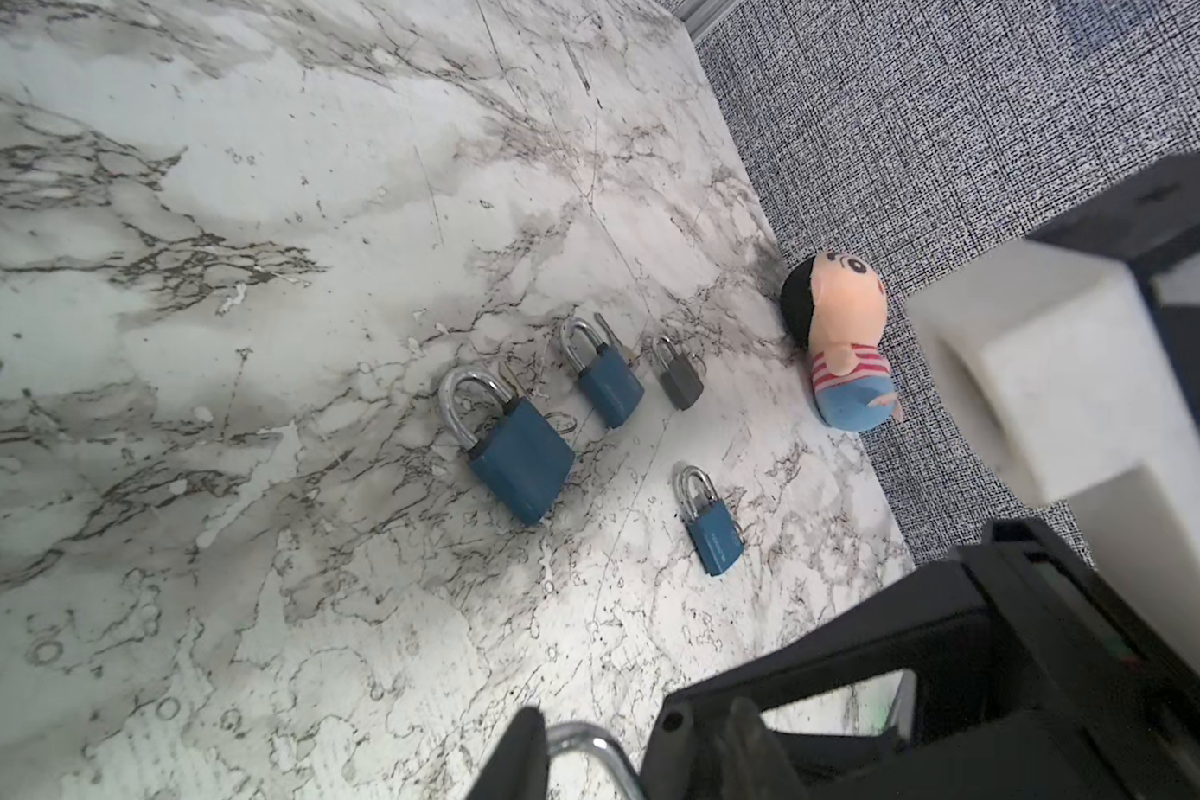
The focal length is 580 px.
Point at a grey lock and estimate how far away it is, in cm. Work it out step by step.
Pixel: (680, 379)
Endpoints: (659, 337), (692, 403)
Size in the image = sqrt((692 - 659)^2 + (403 - 337)^2) = 74 px
Physical size ≈ 5.2 cm
Distance from the camera = focal length * physical size / size in the image = 580 * 5.2 / 74 = 40.8 cm
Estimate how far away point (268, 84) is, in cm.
25.0
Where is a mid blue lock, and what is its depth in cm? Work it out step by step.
Pixel: (519, 458)
Endpoints: (471, 467), (535, 407)
Size in the image = sqrt((535 - 471)^2 + (467 - 407)^2) = 88 px
Physical size ≈ 4.1 cm
Distance from the camera = focal length * physical size / size in the image = 580 * 4.1 / 88 = 27.0 cm
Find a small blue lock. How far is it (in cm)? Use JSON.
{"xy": [709, 523], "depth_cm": 36.1}
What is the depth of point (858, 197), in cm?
69.6
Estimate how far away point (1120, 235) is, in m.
0.081
